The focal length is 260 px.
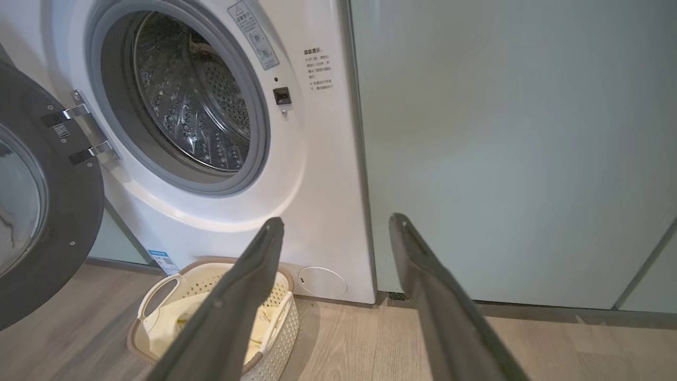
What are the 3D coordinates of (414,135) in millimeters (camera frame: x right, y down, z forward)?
(101, -71, 330)

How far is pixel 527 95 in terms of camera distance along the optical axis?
0.910ft

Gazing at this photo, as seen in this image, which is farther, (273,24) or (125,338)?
(125,338)

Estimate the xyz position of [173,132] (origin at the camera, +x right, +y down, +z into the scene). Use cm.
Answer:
(-34.6, -12.4, 54.3)

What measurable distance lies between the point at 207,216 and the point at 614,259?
722mm

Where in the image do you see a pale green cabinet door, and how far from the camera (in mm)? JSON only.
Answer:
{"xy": [502, 148], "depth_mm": 316}

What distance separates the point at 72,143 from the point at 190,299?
0.351 metres

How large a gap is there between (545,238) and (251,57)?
1.610ft

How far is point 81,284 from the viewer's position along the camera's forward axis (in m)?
0.838

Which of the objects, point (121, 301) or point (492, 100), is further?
point (121, 301)

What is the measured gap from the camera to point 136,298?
73.9cm

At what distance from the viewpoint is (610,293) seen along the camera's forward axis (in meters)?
0.409

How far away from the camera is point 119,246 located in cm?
69.7

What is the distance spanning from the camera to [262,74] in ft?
1.134

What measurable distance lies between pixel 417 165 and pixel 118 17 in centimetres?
47.2

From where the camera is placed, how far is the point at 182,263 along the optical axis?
664 mm

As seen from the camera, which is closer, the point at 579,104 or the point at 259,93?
the point at 579,104

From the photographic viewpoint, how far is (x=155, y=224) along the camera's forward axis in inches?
22.93
